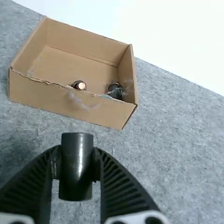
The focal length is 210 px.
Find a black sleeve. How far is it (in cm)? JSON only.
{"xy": [75, 180], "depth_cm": 11.6}
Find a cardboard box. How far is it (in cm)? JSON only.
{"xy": [68, 100], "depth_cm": 24.5}
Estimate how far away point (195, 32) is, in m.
0.38
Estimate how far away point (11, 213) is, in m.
0.07
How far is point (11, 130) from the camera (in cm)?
23.2
